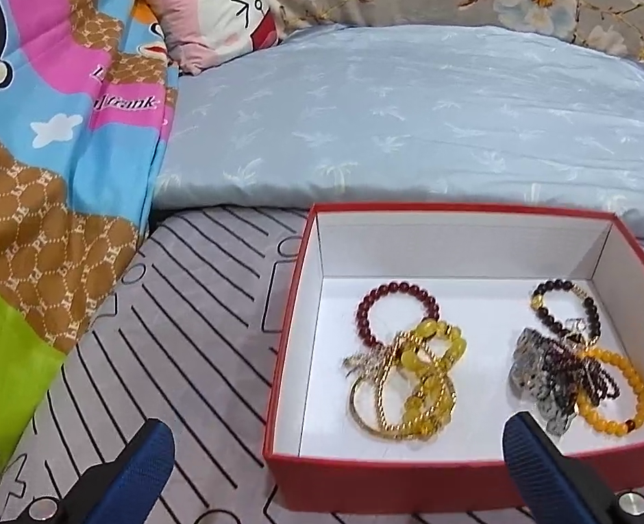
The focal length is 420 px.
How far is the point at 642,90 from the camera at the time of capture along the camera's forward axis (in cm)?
70.3

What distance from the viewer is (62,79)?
434 millimetres

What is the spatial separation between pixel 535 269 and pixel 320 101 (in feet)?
1.20

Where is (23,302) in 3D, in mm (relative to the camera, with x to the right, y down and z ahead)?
(-259, 29, 298)

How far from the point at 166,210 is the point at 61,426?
0.805 feet

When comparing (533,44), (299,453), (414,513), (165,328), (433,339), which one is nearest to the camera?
(414,513)

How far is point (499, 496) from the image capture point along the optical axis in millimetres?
156

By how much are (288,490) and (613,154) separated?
0.50 m

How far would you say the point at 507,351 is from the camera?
24.9 centimetres

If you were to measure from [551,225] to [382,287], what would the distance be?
0.13 meters

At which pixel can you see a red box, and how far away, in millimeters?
(403, 486), 150 millimeters

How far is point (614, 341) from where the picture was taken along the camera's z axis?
0.24 m

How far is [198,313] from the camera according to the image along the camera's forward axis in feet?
0.97

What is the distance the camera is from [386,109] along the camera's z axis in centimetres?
50.2

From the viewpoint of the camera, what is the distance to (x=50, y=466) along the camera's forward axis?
198mm

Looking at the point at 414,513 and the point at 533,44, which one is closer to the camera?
the point at 414,513

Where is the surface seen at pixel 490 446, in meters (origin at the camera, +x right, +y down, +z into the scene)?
(0.091, 0.098, 0.199)

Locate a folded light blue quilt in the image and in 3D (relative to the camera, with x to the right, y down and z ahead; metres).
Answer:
(472,126), at (0.174, -0.162, 0.456)

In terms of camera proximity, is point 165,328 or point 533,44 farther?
point 533,44

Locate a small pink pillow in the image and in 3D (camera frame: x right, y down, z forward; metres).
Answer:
(212, 3), at (-0.226, -0.534, 0.728)
